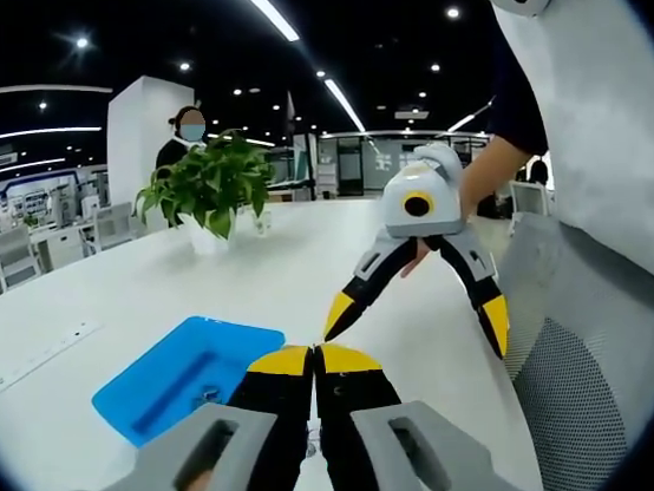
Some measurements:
Hey, which is nearer the camera, the surface at column 312, row 233 or the surface at column 413, row 381?
Answer:
The surface at column 413, row 381 is closer.
Estimate the distance from the camera to the surface at column 169, row 191.
Answer:
Estimated at 0.540 m.
Judging from the image, how far is the surface at column 298, row 361 from the surface at column 345, row 128?
Answer:
That's roughly 5.876 m.
Give the depth of the surface at column 128, row 154 relative to the camera.
Answer:
It's about 2.274 m away.
For this image, determine the depth of the surface at column 375, row 112.
Answer:
It's 5.023 m away.
